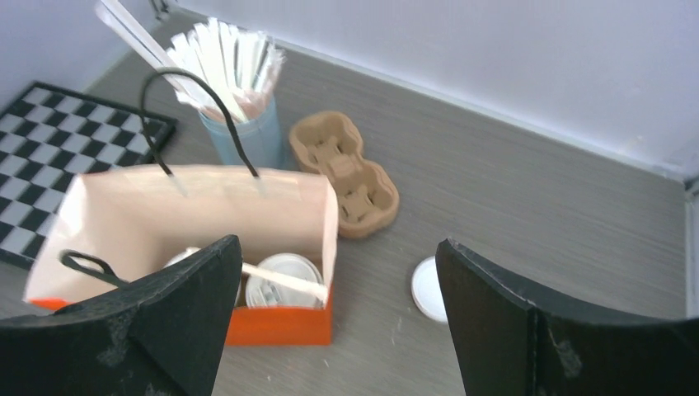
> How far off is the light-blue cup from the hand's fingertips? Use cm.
40.0 centimeters
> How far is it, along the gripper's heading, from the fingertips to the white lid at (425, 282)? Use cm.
15.7 centimeters
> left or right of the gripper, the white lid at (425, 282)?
right
